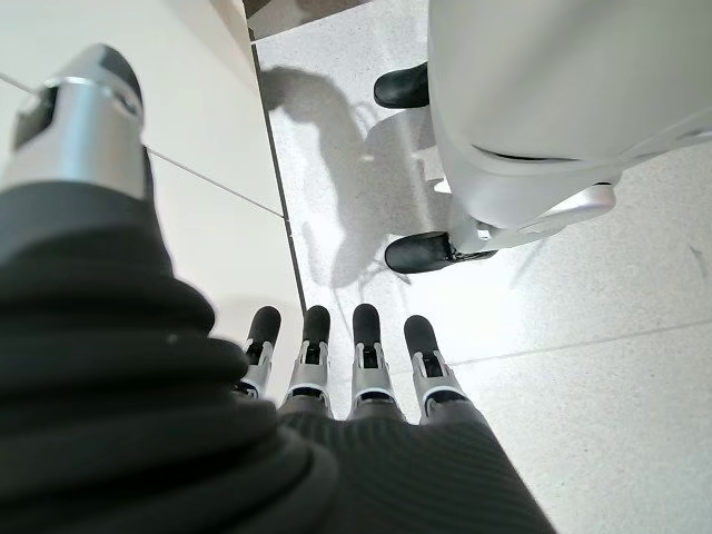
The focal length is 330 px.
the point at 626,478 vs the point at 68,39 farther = the point at 626,478
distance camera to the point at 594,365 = 50 centimeters
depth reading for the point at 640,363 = 49 centimeters
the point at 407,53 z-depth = 57 centimeters
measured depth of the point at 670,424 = 47 centimeters
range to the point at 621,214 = 51 centimeters
